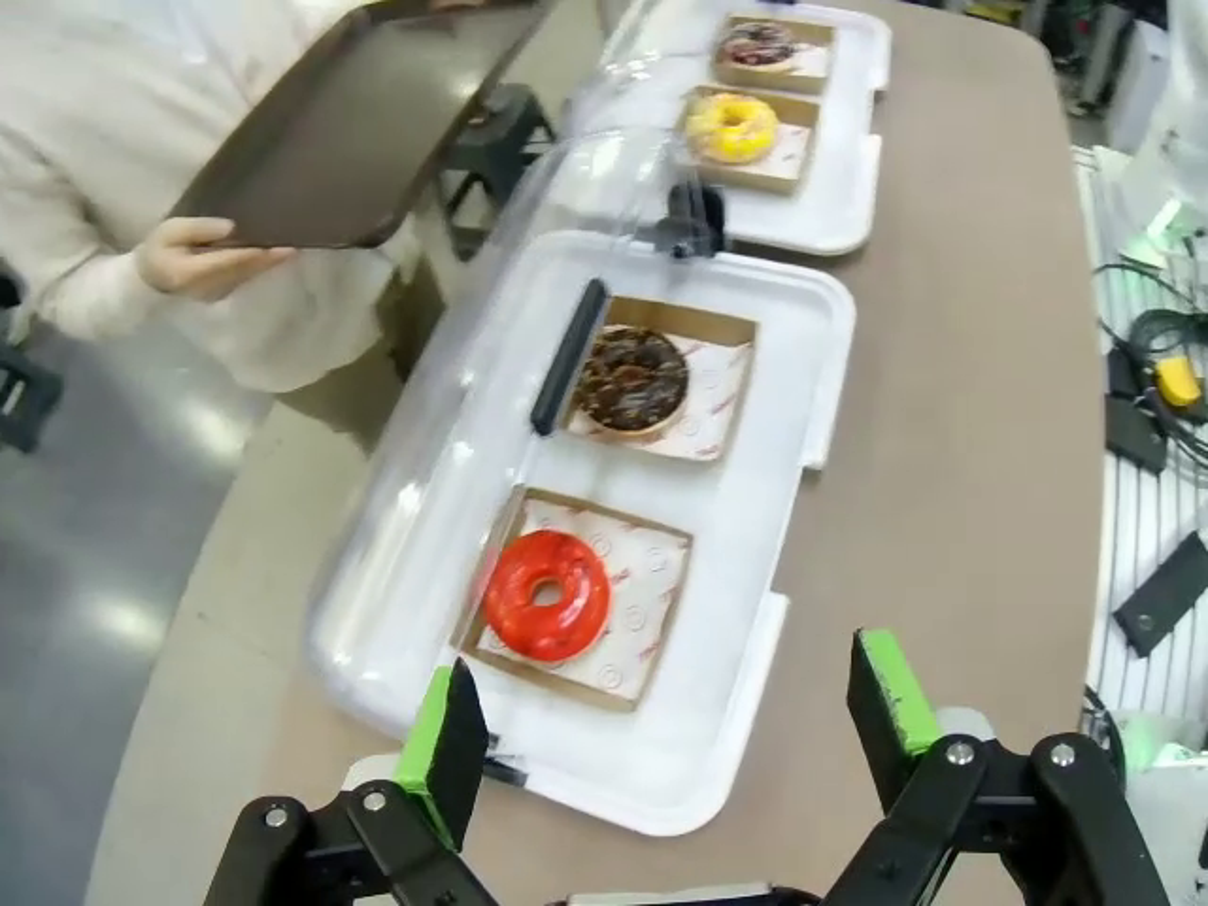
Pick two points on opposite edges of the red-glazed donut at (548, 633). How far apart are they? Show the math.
Real size ≈ 8.8 cm
Opposite edges: (520, 654), (577, 541)
Apparent size = √((577 - 520)² + (654 - 541)²) = 127 px
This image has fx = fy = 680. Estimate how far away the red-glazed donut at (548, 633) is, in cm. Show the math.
Distance = focal length · real size / apparent size = 680 · 8.8 / 127 = 47.1 cm
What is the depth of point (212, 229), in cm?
43.8
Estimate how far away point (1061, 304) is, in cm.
52.7
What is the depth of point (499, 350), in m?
0.36
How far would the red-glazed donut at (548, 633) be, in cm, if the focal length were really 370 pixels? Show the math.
Distance = focal length · real size / apparent size = 370 · 8.8 / 127 = 25.6 cm
